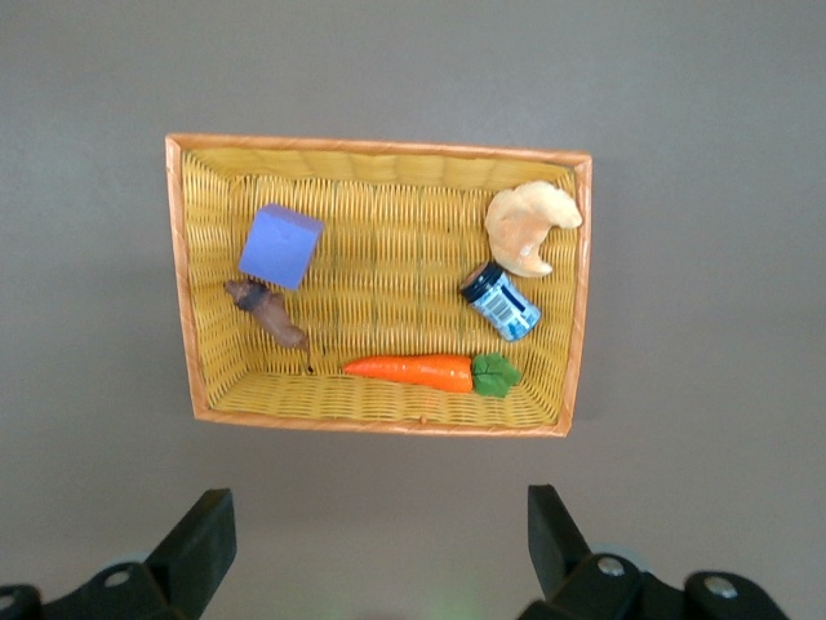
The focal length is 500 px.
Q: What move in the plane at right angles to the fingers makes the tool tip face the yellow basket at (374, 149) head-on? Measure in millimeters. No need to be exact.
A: left: 24 mm; up: 173 mm
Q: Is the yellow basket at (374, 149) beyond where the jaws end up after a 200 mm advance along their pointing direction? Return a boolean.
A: true
